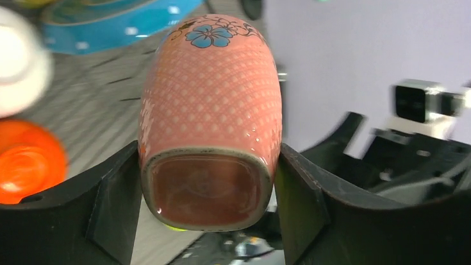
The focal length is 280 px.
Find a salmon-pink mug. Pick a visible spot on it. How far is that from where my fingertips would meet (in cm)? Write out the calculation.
Where the fingertips would meet: pixel (206, 146), depth ≈ 14.9 cm
Salmon-pink mug: pixel (210, 99), depth ≈ 10.7 cm
Ahead = object depth − fingertip depth = 10.7 − 14.9 = -4.2 cm
Right of the fingertips ≈ 0.2 cm
Down from the fingertips ≈ -2.3 cm
Total distance = √(ahead² + right² + down²) = √((-4.2)² + 0.2² + (-2.3)²) = 4.8 cm
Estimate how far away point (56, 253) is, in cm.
6.2
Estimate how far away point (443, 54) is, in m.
0.602
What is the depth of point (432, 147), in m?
0.268
